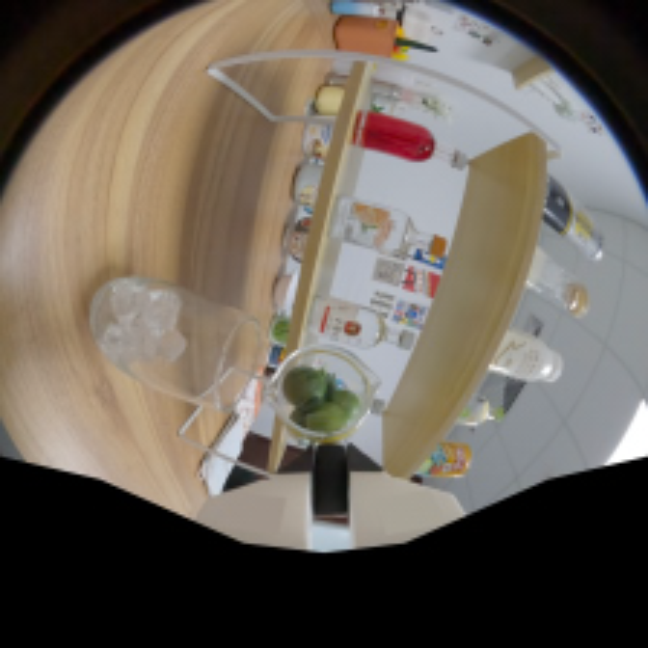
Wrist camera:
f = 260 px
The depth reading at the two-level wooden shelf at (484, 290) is 21 cm.
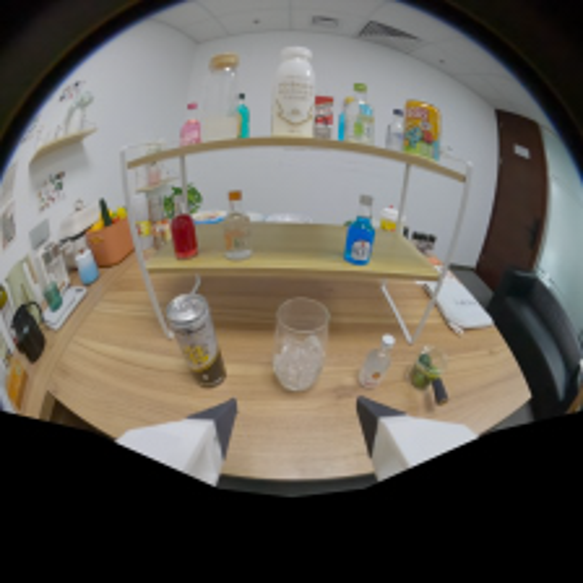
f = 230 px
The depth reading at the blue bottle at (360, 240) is 30 cm.
